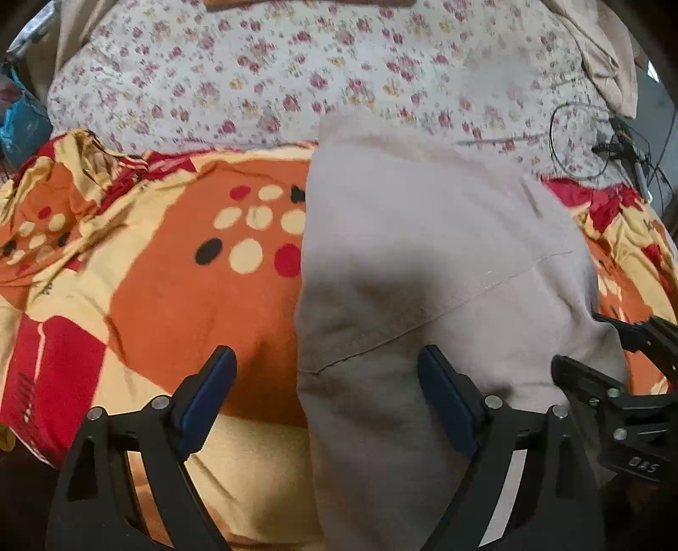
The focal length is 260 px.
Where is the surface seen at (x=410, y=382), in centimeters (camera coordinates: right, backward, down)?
(3.6, -10.1, 4.5)

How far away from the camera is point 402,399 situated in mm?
98

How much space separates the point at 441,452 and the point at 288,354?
4.26 inches

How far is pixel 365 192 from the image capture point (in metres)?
0.156

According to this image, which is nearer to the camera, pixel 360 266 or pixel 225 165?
pixel 360 266

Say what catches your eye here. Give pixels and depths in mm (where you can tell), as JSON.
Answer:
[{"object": "beige cloth", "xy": [606, 64]}, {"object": "black cable", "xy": [551, 138]}, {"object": "white floral quilt", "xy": [322, 72], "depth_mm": 336}, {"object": "large pale grey garment", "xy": [428, 263], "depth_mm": 125}]

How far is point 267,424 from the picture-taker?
0.135 meters

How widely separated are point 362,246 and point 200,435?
0.377 feet

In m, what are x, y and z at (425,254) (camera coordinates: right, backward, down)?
(0.051, -0.128, -0.012)

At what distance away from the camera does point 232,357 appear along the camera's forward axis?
10.6cm

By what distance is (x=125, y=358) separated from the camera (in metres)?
0.149

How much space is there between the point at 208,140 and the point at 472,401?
489mm

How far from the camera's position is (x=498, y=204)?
14.4cm

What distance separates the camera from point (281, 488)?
11.4 cm

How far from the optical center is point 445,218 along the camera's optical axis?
13.9 centimetres

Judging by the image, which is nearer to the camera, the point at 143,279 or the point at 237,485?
the point at 237,485

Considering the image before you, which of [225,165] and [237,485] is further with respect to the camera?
[225,165]

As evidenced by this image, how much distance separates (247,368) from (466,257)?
0.144 m
